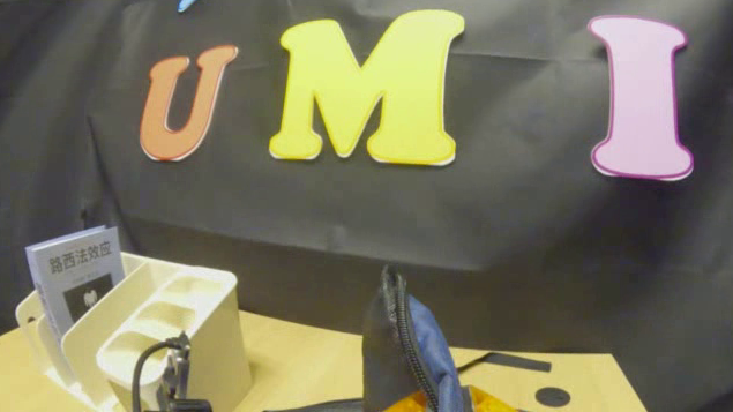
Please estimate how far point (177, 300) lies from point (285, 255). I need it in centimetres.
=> Somewhere around 27.4 centimeters.
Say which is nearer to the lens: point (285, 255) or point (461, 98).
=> Point (461, 98) is closer.
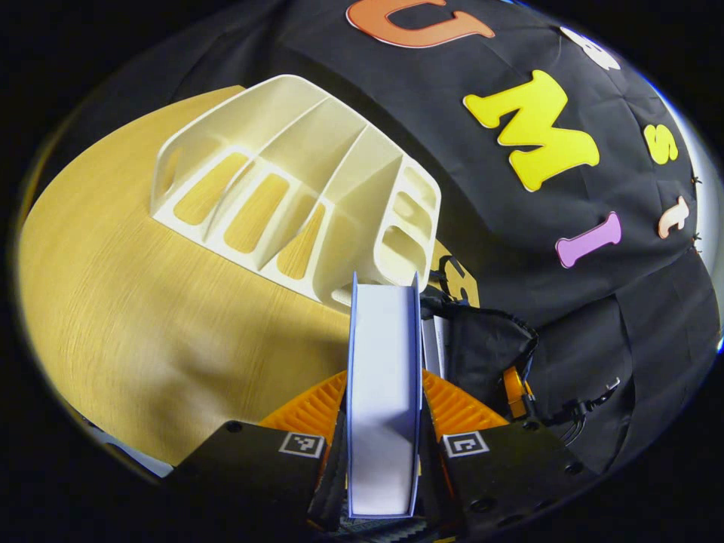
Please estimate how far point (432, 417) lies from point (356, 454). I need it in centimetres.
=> Somewhere around 4.5 centimeters.
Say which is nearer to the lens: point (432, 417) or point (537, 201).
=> Point (432, 417) is closer.
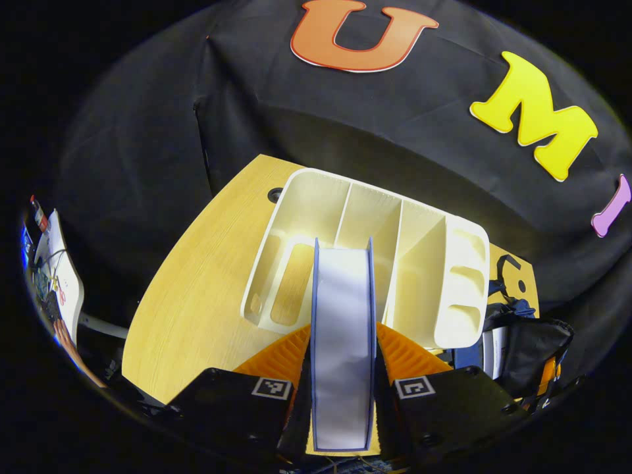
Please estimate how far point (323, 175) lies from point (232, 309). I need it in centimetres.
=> Somewhere around 28.4 centimeters.
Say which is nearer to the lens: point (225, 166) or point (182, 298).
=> Point (182, 298) is closer.
